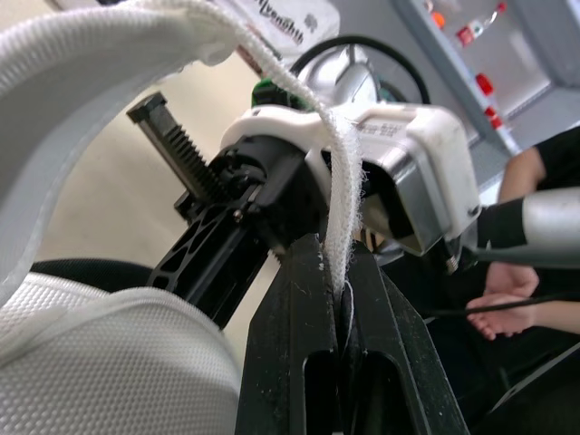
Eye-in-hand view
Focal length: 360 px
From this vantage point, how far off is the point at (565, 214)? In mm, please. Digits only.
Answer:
264
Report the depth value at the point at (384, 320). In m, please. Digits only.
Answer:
0.062
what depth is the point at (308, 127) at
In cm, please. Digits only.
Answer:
13.3
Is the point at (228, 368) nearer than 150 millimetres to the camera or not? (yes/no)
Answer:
yes
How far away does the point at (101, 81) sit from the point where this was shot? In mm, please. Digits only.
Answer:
70
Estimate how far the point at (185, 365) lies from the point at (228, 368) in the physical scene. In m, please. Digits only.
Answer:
0.017
